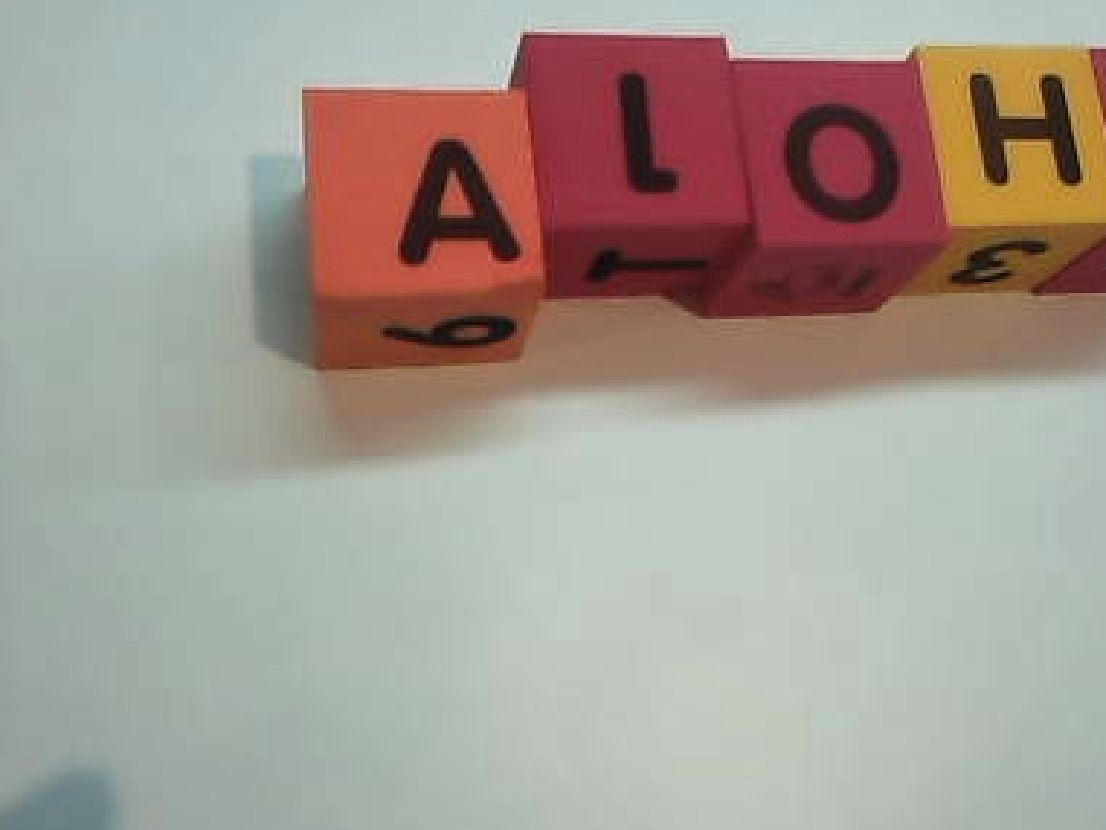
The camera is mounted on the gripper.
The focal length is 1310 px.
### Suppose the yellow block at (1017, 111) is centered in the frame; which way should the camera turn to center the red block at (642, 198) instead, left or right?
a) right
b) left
b

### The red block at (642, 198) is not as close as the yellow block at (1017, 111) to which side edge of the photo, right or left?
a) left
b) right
b

